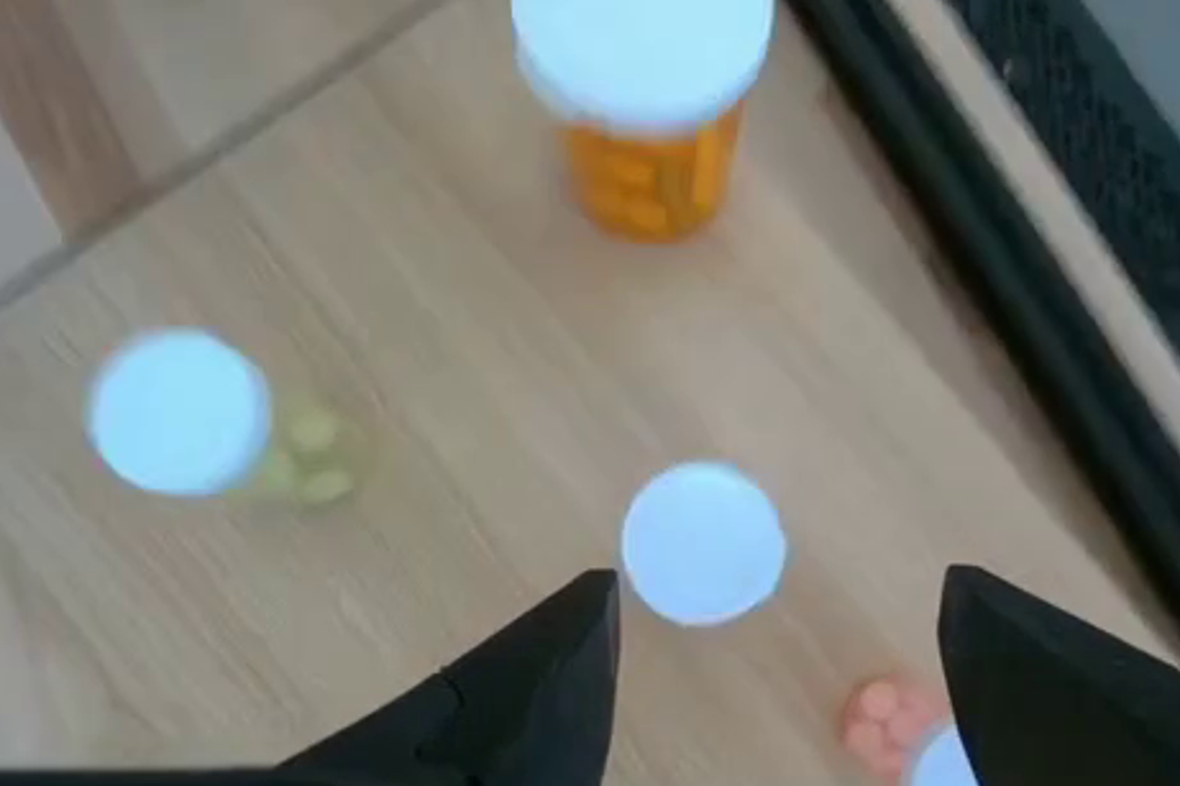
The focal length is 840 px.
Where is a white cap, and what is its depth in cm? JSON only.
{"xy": [180, 393], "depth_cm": 13.5}
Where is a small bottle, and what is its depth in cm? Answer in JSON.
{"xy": [641, 65], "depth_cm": 14.1}
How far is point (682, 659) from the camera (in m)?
0.193
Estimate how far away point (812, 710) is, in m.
0.193
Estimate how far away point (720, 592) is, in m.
0.134
